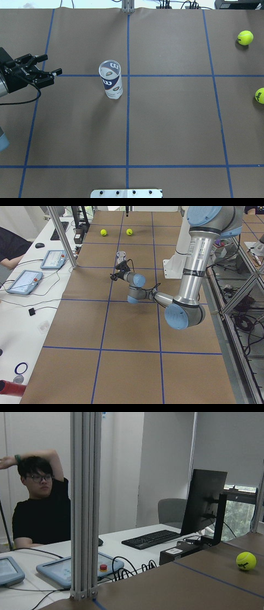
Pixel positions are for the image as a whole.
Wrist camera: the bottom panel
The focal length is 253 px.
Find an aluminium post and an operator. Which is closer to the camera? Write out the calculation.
Aluminium post: pixel (84, 501), depth: about 57.0 cm
Operator: pixel (39, 512), depth: about 150.5 cm
Depths: 57.0 < 150.5
Answer: aluminium post
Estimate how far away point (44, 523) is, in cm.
151.8
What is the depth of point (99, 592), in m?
0.683
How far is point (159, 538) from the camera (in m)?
1.503
